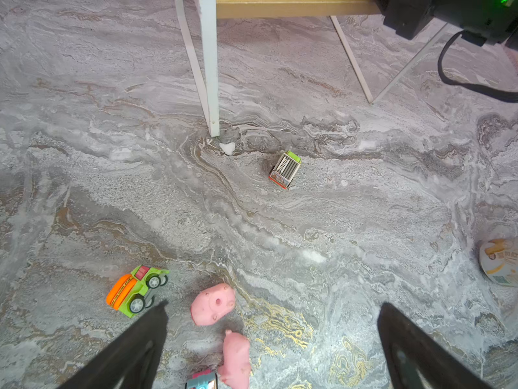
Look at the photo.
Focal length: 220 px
1. How much further along its pointing direction must the tool tip go to reach the level of the brown truck @ [286, 170]?
19.2 centimeters
2. Determine whether the brown truck @ [286, 170] is positioned to the right of the gripper in the frame. Yes or no?
Yes
3. if the hand moves 10 centimeters straight ahead, does it still fall short of the orange truck @ [135, 289]
Yes or no?
No
4. Relative to my fingertips, how far to the side is the orange truck @ [135, 289]?
Left by 13.2 centimeters
